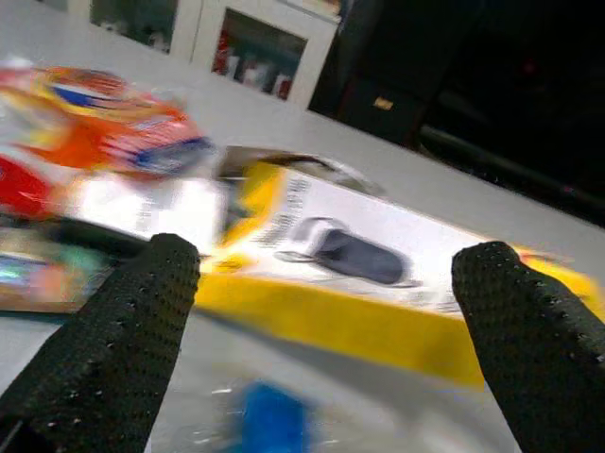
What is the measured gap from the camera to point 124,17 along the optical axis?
1019 millimetres

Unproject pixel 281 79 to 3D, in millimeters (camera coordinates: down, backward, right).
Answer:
(-384, -1039, -50)

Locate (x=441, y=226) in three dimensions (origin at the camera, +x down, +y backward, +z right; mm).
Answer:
(3, -217, 81)

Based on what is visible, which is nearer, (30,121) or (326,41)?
(30,121)

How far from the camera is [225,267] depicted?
0.207m

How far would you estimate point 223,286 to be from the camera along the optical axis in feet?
0.634

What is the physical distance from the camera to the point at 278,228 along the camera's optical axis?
0.243 meters

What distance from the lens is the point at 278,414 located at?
0.404 ft

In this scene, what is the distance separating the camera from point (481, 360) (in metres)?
0.088

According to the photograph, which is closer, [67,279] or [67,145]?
[67,279]

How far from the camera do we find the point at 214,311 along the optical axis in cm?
20.4

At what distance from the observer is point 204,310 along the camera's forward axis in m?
0.204

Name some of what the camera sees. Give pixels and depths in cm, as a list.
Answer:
- blue label (268, 419): 12.1 cm

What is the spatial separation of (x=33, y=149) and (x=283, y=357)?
6.99 inches

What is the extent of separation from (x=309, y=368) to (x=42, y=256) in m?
0.132

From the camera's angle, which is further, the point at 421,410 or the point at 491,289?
the point at 421,410

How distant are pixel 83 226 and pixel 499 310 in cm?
17.3

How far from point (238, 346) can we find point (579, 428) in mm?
150
